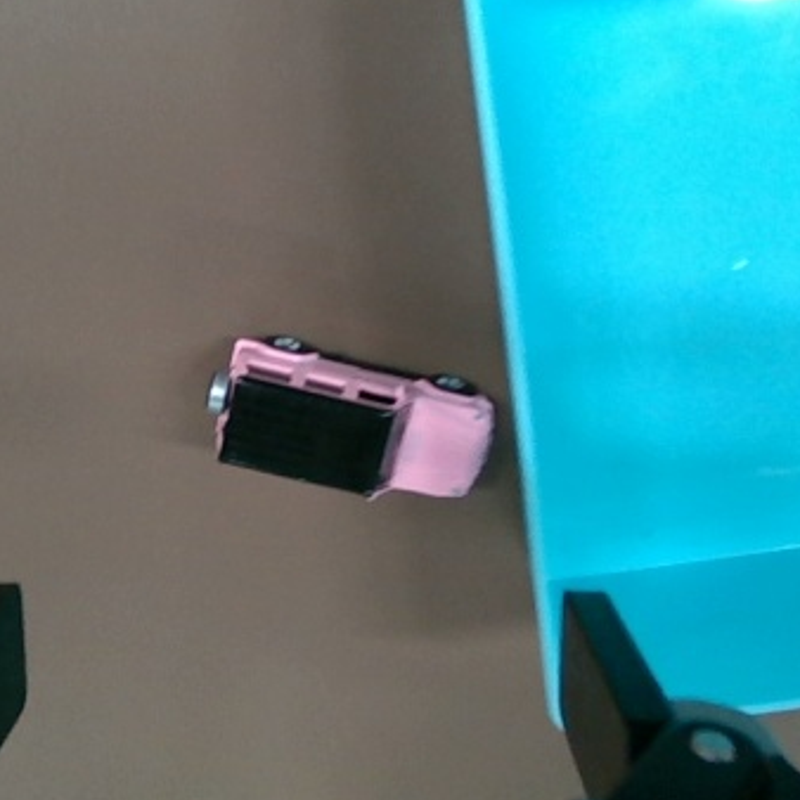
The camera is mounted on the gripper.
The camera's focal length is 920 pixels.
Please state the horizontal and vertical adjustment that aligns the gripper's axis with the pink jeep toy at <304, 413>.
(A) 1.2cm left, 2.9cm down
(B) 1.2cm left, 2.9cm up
(A) 1.2cm left, 2.9cm down

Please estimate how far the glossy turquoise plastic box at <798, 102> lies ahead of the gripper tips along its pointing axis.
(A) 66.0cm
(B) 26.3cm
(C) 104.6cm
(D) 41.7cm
(B) 26.3cm

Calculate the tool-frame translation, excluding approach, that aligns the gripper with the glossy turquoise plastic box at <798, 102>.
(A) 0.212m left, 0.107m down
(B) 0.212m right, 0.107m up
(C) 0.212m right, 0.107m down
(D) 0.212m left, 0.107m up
(B) 0.212m right, 0.107m up

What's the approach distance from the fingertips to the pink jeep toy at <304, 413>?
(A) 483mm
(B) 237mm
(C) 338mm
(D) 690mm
(B) 237mm

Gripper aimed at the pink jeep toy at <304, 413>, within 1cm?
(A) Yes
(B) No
(B) No

